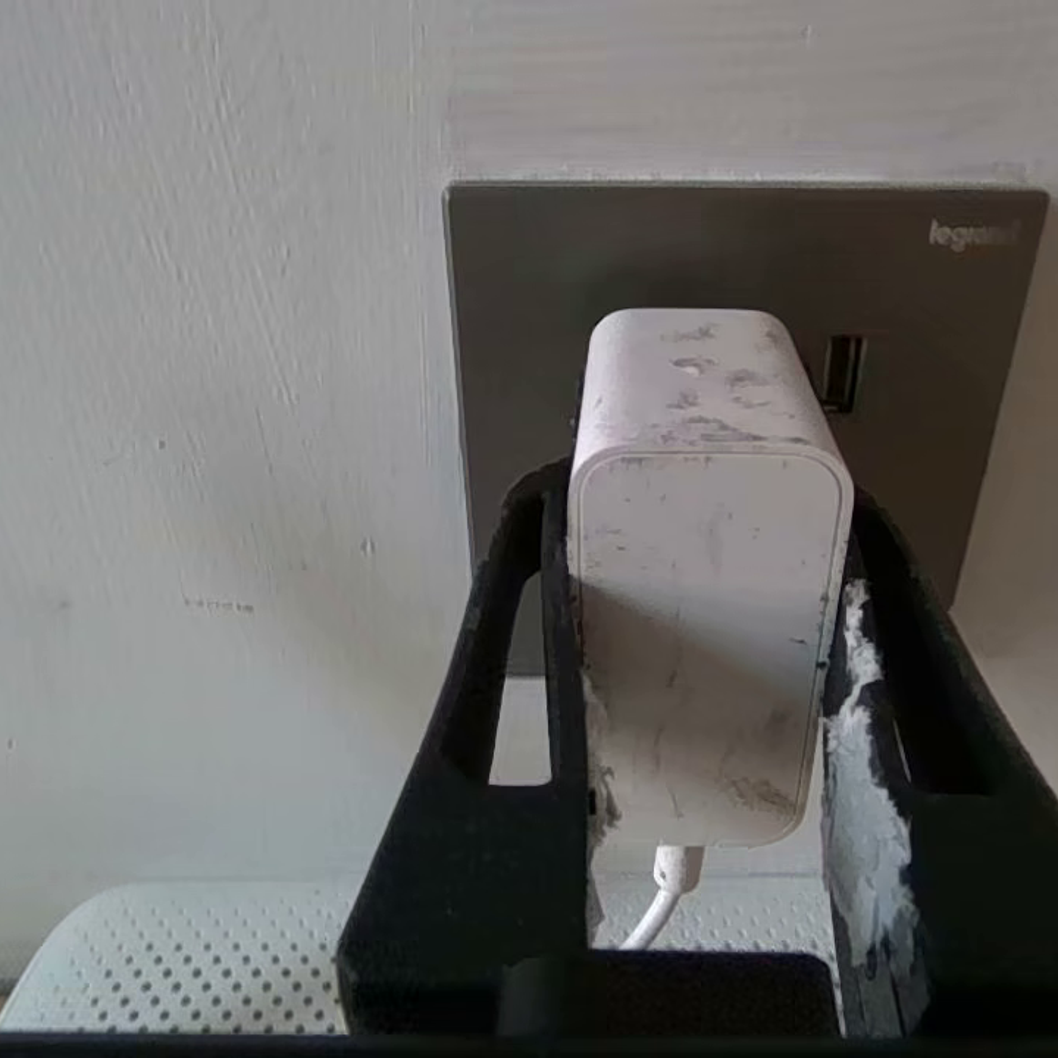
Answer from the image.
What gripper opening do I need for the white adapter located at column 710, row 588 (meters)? 0.027
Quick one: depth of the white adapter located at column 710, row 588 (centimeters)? 9.7
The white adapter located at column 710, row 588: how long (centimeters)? 6.4
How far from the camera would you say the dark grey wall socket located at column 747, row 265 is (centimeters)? 13.8
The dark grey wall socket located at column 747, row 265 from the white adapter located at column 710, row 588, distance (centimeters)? 6.2
